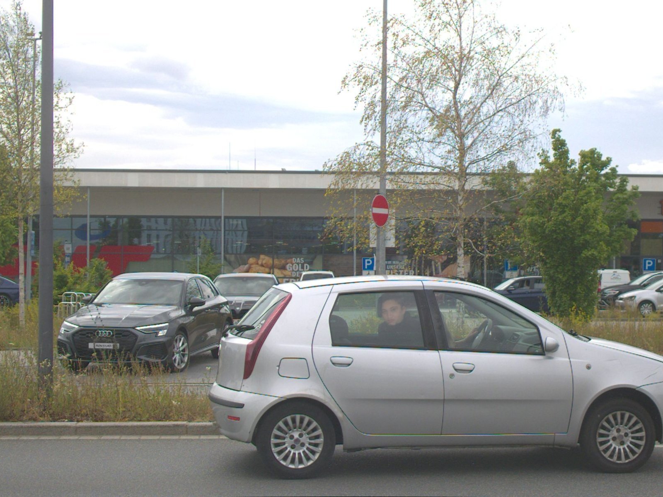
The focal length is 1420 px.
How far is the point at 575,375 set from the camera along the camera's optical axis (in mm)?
10568

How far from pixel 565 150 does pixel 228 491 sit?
23.7 metres

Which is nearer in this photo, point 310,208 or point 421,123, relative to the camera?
point 421,123

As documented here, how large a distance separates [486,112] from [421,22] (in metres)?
2.81

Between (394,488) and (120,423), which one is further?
(120,423)

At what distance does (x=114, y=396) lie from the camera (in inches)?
522

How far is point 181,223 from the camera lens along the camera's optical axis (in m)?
72.6

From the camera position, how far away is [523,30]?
28226 mm

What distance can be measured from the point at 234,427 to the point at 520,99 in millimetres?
19517

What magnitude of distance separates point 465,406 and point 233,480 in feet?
5.79

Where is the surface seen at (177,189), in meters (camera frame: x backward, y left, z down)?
(-72.35, 7.86, -3.02)

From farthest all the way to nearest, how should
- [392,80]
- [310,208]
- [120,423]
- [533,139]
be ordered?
[310,208], [392,80], [533,139], [120,423]

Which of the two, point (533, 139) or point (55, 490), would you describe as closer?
point (55, 490)

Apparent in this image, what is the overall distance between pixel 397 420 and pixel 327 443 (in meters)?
0.54

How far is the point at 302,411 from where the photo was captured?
33.8 feet

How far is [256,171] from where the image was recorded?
224 feet

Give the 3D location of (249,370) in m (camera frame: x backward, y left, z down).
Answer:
(-10.25, 0.59, 0.87)

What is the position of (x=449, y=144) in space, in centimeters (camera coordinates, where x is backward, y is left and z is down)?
(-2693, -224, -196)

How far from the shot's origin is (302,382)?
1028 centimetres

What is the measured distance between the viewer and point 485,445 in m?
10.5

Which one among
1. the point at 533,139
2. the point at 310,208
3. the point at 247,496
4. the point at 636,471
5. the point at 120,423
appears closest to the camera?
the point at 247,496

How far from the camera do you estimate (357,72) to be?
2824cm

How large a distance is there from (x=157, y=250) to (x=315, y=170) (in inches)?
386
